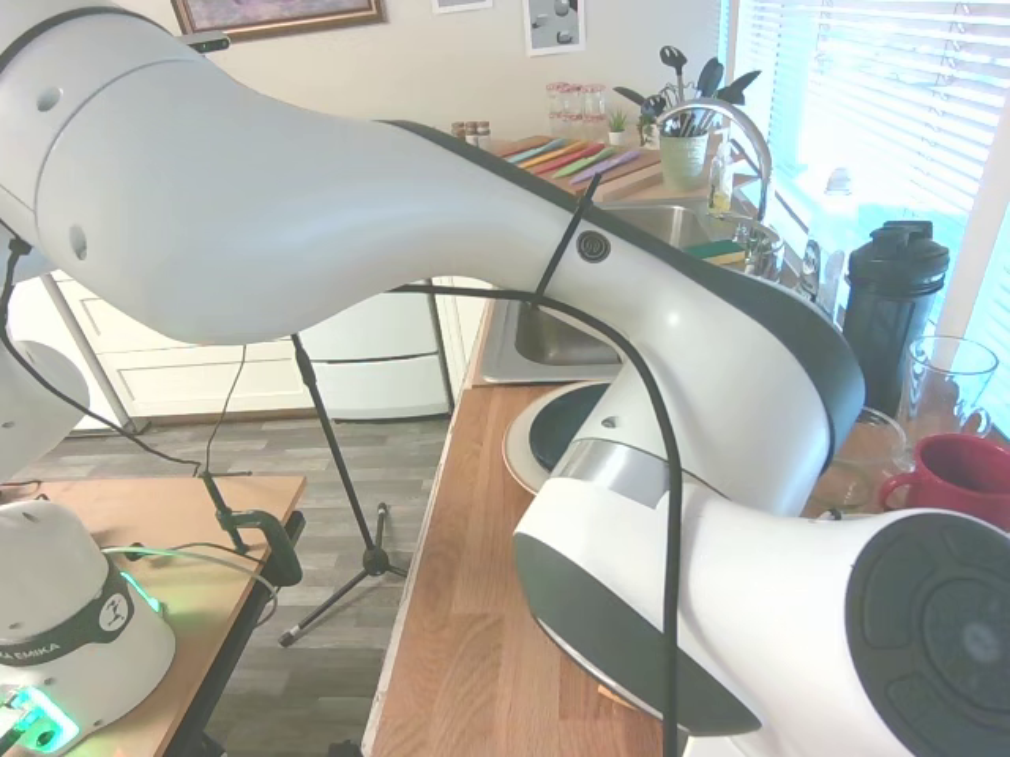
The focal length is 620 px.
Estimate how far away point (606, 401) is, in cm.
26.3
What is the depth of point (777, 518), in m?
0.19
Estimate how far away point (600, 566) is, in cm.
20.7
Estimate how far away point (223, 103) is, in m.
0.23
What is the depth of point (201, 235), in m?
0.21
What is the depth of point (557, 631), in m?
0.22
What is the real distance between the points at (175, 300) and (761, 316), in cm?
22.5
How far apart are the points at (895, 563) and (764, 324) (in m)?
0.11
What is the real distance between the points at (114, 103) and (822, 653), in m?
0.28
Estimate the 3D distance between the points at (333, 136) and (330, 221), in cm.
3.5
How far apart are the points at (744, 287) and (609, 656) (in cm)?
15.4
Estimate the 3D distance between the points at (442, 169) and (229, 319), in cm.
10.4
